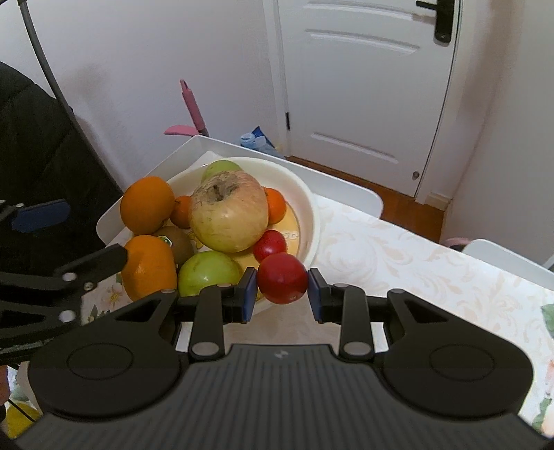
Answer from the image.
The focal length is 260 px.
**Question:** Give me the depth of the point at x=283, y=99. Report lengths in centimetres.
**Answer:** Approximately 126.0 centimetres.

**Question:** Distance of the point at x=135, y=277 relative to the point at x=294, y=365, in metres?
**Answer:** I'd say 0.159 metres.

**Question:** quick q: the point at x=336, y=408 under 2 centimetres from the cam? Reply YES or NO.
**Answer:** NO

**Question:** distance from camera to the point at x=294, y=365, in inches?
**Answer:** That's 2.0 inches.

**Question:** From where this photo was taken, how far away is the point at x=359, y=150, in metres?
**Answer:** About 1.247 metres.

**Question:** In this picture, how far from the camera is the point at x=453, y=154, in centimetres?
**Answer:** Estimated at 94.9 centimetres.

